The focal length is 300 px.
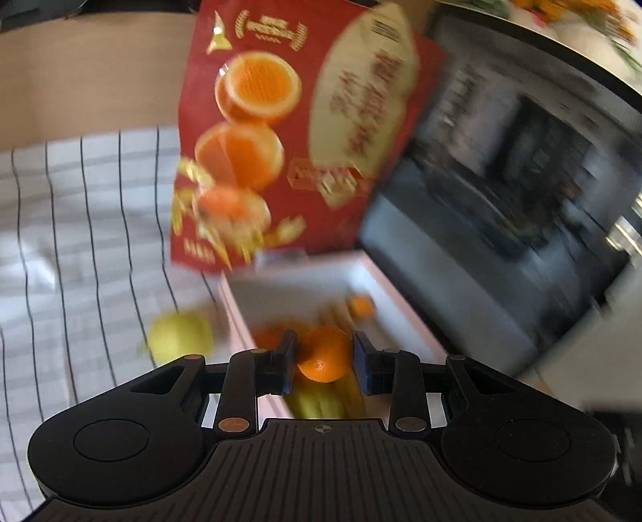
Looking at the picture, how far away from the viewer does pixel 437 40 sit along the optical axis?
11.61 inches

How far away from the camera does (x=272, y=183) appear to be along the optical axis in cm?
29.8

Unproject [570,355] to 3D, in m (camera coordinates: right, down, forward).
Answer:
(0.305, 0.113, 0.260)

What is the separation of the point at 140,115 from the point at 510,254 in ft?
1.797

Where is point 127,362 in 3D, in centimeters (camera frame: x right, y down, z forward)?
(-19.5, 9.9, 24.2)

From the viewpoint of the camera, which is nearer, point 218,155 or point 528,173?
point 218,155

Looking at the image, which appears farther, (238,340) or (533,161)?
(533,161)

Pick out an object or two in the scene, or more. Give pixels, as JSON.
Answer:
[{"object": "small orange", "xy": [324, 354]}]

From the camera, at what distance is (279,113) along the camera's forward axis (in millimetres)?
254

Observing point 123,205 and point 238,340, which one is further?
point 123,205

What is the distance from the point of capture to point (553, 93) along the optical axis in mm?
274

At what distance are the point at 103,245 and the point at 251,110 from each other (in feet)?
0.732

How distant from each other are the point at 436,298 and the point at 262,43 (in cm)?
36.3

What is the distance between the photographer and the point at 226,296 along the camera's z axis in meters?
0.278

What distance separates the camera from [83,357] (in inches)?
8.74

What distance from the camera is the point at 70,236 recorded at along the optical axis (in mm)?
243

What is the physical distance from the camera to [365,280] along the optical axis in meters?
0.400

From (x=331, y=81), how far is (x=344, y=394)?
0.969 ft
